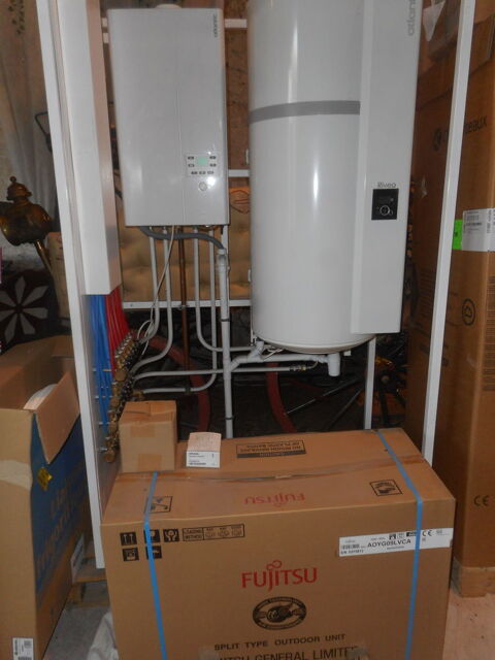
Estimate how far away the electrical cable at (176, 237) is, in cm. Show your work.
Edges: (139, 230), (220, 242)
Actual span ≈ 38.2 cm
Span in the image = √((220 − 139)² + (242 − 230)²) = 82 px
Focal length ≈ 480 px
Distance from the camera = focal length × actual span / span in the image = 480 × 38.2 / 82 = 223.6 cm
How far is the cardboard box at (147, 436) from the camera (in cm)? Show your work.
Edges: (147, 400), (147, 472)
Actual span ≈ 22.1 cm
Span in the image = 472 − 400 = 72 px
Distance from the camera = focal length × actual span / span in the image = 480 × 22.1 / 72 = 147.3 cm
